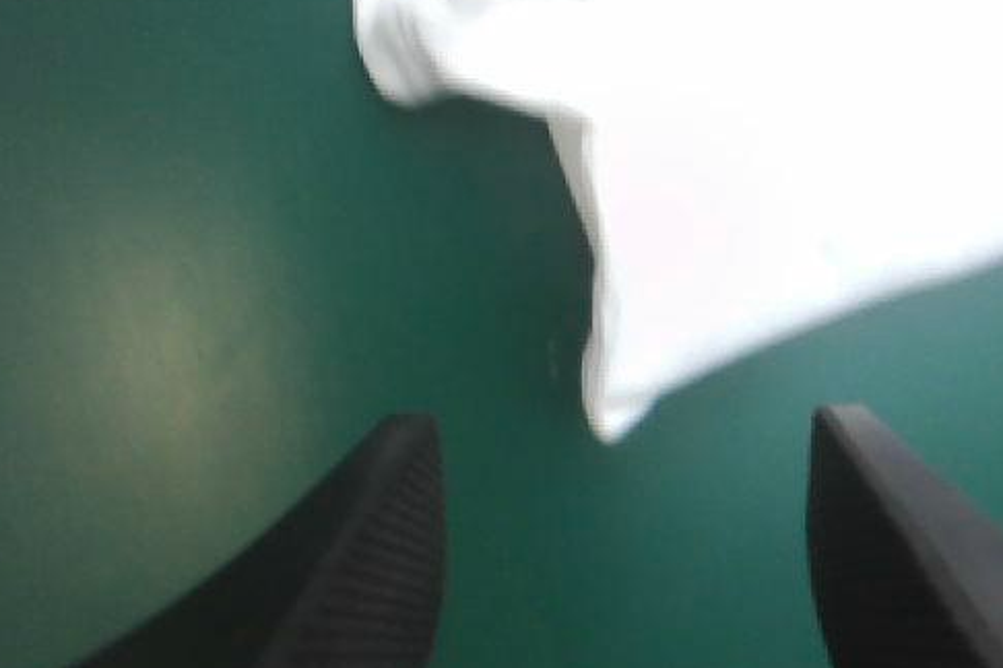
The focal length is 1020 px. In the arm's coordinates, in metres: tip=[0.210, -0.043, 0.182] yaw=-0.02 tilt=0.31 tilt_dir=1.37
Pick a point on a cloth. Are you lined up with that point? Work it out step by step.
Cloth: at (859, 38)
Going straight down, the gripper lands at: (600, 336)
Error right in the picture ≈ 0.057 m
Error up in the picture ≈ 0.061 m
Picture right, in the arm's axes = (cos(yaw), sin(yaw)) = (cos(-0.02), sin(-0.02)) = (1.000, -0.020)
Picture up, in the arm's axes = (-sin(yaw), cos(yaw)) = (0.020, 1.000)
Move = error right × picture right + error up × picture up = 0.057 × (1.000, -0.020) + 0.061 × (0.020, 1.000) = (0.058, 0.060) m
New position = tip + move = (0.210, -0.043) + (0.058, 0.060) = (0.268, 0.017) m
Length of the move = √(0.058² + 0.060²) = 0.083 m
Lined up (within 0.02 m)? 0.083 ≥ 0.02, so no
